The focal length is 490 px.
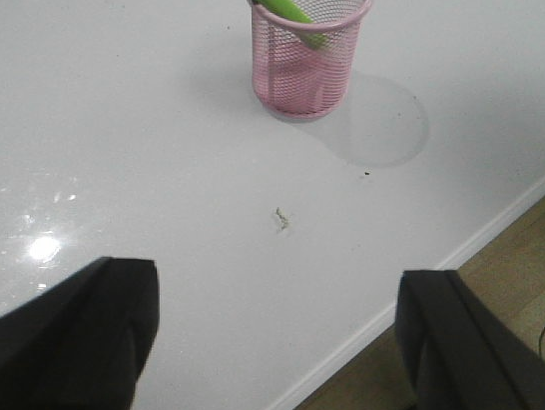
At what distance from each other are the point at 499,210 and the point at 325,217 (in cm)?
12.9

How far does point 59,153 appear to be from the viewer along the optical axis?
0.373 m

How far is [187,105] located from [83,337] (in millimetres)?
329

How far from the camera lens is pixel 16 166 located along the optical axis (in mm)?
367

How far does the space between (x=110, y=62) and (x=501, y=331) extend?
398mm

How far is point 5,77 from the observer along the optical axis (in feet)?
1.325

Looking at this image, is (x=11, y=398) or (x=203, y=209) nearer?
(x=11, y=398)

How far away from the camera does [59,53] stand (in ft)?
1.368

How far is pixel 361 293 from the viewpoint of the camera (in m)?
0.329

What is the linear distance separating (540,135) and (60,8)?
0.426 m

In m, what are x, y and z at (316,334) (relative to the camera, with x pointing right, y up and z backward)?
(0.028, -0.082, -0.316)

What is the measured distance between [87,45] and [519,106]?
1.211ft

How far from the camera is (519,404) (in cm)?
7.2

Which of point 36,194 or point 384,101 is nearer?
point 36,194

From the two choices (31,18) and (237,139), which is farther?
(31,18)

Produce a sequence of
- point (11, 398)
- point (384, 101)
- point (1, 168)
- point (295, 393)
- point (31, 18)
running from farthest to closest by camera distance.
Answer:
point (31, 18) > point (384, 101) > point (1, 168) > point (295, 393) > point (11, 398)

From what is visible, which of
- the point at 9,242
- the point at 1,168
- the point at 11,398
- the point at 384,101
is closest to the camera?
the point at 11,398

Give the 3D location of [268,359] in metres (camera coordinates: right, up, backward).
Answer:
(-0.003, -0.095, -0.309)

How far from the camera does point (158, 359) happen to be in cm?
30.7

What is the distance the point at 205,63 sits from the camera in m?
0.416

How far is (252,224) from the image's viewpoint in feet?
1.147

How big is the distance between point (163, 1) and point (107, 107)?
126 millimetres

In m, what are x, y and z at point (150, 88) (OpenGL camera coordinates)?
(-0.100, 0.096, -0.403)
